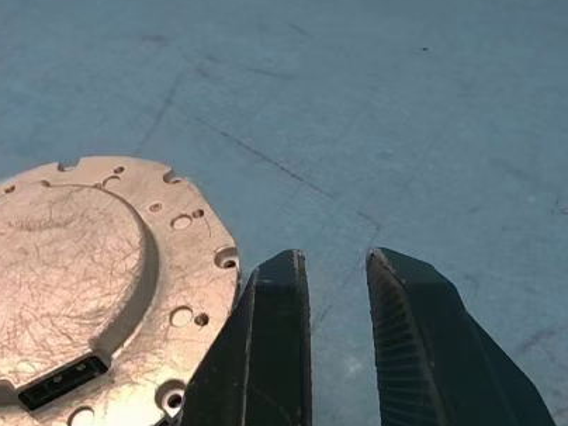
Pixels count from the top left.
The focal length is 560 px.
Range to the surface at (461, 364)?
1: 57.7 cm 2: 28.4 cm 3: 14.0 cm 4: 6.9 cm
Answer: 4: 6.9 cm
Which is the more distant of the surface at (394, 90) and the surface at (65, 222)?
1: the surface at (394, 90) 2: the surface at (65, 222)
Answer: 1: the surface at (394, 90)
Check whether the surface at (353, 106) lies at a greater depth than the surface at (488, 290).
1: Yes 2: No
Answer: 1: Yes
the depth at the surface at (138, 326)?
1: 12.0 cm 2: 23.1 cm 3: 85.4 cm 4: 44.4 cm
Answer: 1: 12.0 cm
